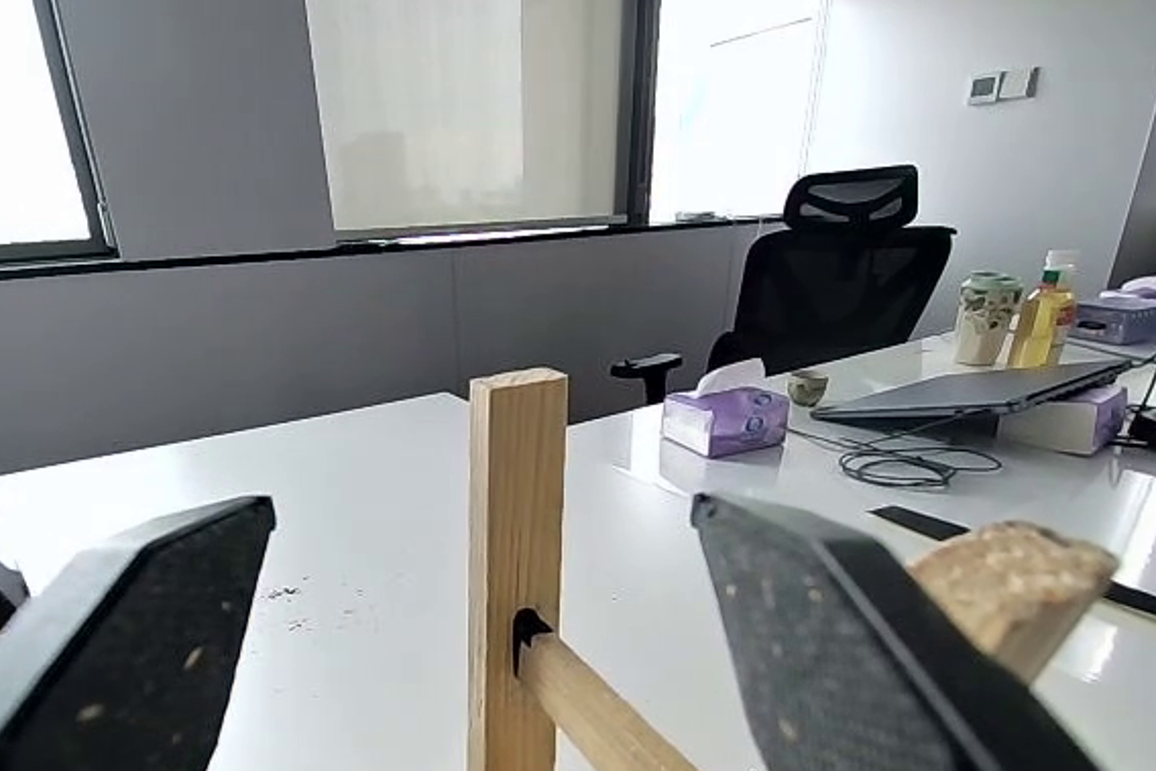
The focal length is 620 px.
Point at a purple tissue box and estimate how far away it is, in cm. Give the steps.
Location: (733, 420)
Endpoints: (722, 391), (729, 453)
Span in the image = sqrt((729 - 722)^2 + (453 - 391)^2) = 62 px
Actual span ≈ 7.7 cm
Depth = focal length * actual span / span in the image = 620 * 7.7 / 62 = 77.0 cm
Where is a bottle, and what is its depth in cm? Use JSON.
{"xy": [1041, 312], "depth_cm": 92.0}
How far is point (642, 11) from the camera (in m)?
1.776
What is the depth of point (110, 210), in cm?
125.2
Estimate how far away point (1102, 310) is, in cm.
113.7
